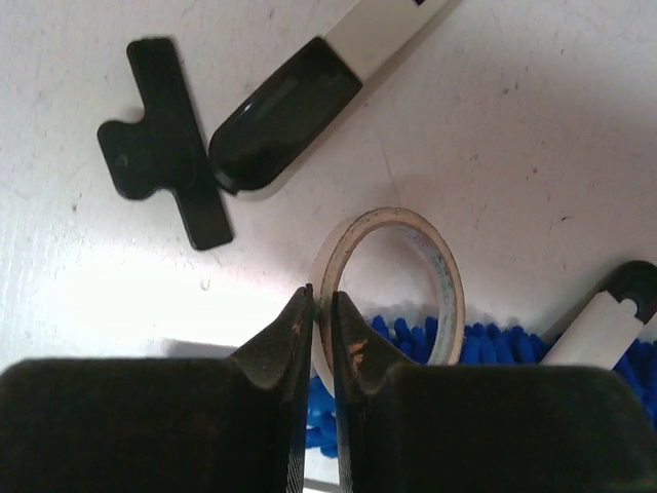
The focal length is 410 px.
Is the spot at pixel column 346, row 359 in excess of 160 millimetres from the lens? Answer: nope
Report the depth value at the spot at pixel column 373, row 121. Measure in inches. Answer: 8 inches
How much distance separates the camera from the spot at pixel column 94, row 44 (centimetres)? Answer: 19 centimetres
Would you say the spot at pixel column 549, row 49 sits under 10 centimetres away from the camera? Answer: nope
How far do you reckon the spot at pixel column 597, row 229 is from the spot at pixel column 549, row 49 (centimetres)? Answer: 10 centimetres
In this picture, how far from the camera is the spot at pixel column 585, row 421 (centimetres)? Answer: 3 centimetres
